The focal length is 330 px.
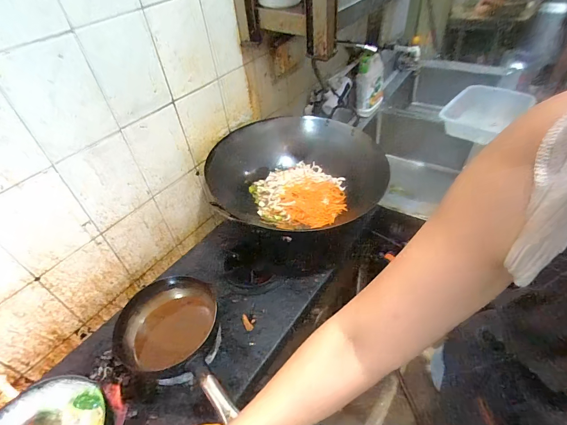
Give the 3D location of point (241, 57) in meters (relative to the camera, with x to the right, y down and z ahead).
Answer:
(-0.127, -0.472, 0.991)

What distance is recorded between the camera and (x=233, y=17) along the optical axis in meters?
0.913

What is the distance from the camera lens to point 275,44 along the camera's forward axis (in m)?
0.992

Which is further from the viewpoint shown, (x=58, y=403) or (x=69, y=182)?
(x=69, y=182)

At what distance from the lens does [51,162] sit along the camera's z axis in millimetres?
646

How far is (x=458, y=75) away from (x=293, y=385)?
8.543ft

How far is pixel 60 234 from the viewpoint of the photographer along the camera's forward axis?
714 mm

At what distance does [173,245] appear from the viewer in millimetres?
1024

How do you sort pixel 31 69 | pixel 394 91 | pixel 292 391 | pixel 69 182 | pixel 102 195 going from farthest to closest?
pixel 394 91
pixel 102 195
pixel 69 182
pixel 31 69
pixel 292 391

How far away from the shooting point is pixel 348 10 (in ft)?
2.929

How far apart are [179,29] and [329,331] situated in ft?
2.490

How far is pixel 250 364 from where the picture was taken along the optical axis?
2.247 ft

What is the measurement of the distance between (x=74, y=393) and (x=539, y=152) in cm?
74.2

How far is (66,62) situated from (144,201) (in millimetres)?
358

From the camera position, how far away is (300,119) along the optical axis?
1.116 meters

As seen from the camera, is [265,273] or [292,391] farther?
[265,273]

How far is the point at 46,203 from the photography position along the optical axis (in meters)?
0.665

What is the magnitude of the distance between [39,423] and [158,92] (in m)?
0.688

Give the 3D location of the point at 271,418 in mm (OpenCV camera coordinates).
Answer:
(-14, 238, 384)

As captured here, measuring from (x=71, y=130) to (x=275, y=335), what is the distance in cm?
60.5

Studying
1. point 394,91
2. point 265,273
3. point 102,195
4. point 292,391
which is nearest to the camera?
point 292,391

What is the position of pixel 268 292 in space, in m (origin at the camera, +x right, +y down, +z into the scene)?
(-0.036, 0.198, 0.811)

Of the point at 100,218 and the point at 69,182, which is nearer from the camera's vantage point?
the point at 69,182
